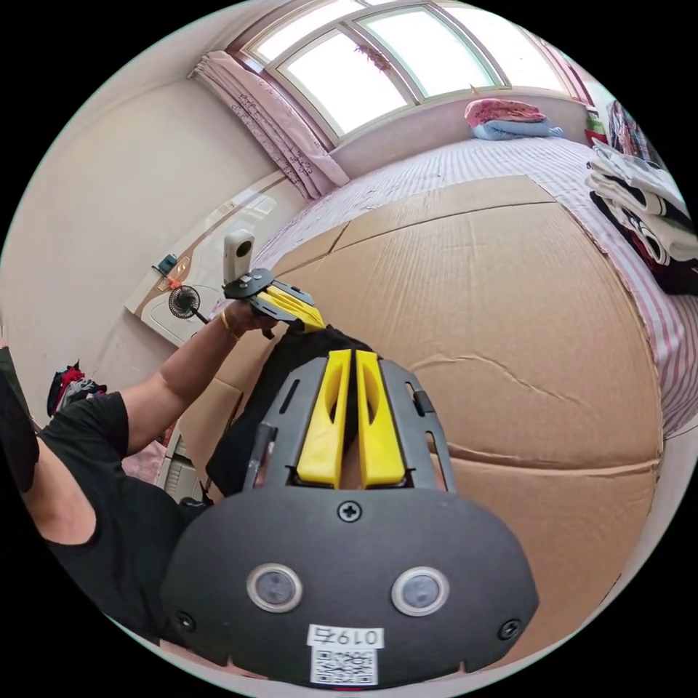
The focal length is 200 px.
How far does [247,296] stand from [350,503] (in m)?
0.27

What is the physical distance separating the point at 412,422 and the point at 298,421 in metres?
0.04

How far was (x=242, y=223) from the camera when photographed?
6.044ft

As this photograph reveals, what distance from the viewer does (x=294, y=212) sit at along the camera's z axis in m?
2.25

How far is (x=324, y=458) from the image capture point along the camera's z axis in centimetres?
6.4

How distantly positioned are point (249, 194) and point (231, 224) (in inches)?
21.79

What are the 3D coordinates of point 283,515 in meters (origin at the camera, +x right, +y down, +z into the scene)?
(-0.017, 0.041, 0.041)

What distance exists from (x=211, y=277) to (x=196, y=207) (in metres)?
0.93

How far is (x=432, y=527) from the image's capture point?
0.04 metres

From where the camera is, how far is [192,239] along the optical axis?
1.52 meters

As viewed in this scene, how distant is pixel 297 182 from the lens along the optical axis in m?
2.20

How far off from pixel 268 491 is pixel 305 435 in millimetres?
26

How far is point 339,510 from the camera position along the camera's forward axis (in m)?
0.04

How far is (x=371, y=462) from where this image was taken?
0.206 feet

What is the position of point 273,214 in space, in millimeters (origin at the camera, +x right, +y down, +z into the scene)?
(-957, -1722, 2082)

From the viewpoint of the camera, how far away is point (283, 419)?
7.5cm

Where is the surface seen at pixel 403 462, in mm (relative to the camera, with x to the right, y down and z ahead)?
(18, 37, 63)
